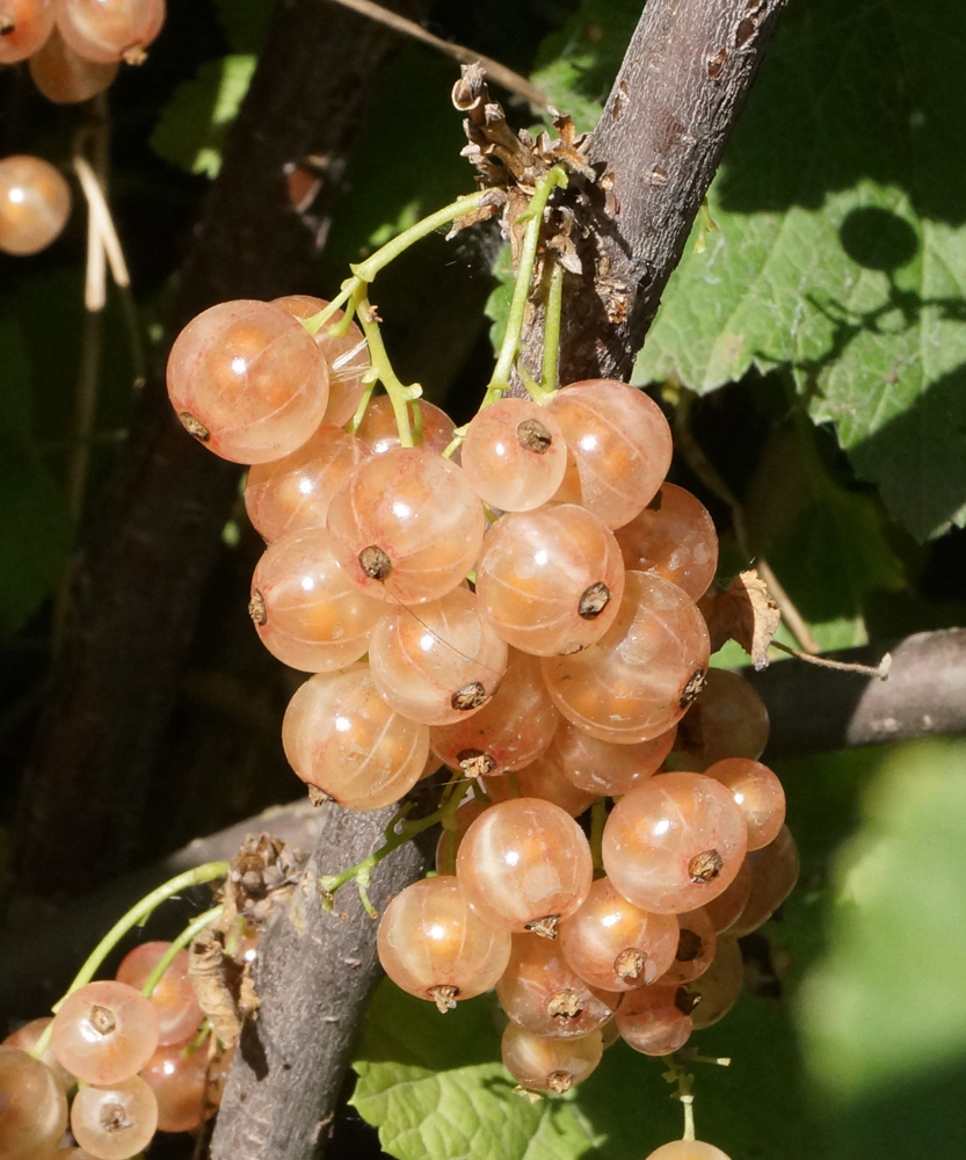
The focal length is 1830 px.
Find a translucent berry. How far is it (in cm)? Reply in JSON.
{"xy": [636, 665], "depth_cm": 11.2}
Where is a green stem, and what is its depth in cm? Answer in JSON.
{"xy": [523, 284], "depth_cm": 10.7}
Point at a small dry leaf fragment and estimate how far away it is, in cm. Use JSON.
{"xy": [742, 616], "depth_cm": 12.5}
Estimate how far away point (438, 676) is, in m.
0.108
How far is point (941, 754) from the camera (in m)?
0.185
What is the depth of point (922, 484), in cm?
17.9
